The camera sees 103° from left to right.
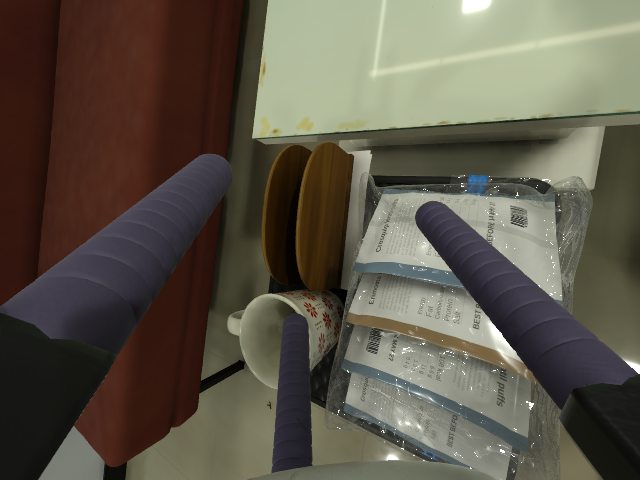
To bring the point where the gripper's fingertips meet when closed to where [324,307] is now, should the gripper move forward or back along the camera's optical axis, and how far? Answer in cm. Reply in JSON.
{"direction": "forward", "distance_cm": 9.8}

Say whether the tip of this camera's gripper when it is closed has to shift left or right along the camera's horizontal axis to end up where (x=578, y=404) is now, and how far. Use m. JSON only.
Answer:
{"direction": "right", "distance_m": 0.055}

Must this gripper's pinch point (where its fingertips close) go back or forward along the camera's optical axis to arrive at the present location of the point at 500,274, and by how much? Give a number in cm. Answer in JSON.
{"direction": "back", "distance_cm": 6.1}

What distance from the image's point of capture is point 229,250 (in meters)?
1.024

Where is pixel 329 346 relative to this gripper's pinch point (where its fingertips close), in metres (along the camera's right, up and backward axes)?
(0.011, -0.097, -0.093)

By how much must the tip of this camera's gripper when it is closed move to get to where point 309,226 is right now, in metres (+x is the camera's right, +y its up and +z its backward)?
(-0.007, 0.013, -0.074)

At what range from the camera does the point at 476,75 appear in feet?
0.874

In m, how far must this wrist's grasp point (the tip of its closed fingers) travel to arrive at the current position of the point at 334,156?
0.130

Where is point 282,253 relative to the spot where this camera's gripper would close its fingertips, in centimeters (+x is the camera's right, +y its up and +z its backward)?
(-3.4, -1.2, -10.5)

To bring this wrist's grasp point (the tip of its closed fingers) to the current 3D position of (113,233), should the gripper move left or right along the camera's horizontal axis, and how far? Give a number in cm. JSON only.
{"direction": "left", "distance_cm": 3.9}

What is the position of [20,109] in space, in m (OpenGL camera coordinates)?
(-0.876, 0.382, -0.743)

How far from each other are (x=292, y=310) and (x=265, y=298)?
0.260ft

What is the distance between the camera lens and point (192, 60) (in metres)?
0.600

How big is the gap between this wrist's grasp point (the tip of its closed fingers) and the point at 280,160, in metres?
0.119

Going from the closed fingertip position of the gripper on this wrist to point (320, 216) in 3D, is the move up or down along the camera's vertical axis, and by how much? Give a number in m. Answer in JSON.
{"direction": "up", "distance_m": 0.022}

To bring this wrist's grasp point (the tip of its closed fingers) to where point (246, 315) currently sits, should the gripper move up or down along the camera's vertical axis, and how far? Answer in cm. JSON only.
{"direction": "down", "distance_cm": 6.8}

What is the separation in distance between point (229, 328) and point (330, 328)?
101 millimetres

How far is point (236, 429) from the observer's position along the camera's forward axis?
3.234 ft

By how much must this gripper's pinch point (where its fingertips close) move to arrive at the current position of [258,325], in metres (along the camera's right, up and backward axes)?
(-0.058, -0.083, -0.108)
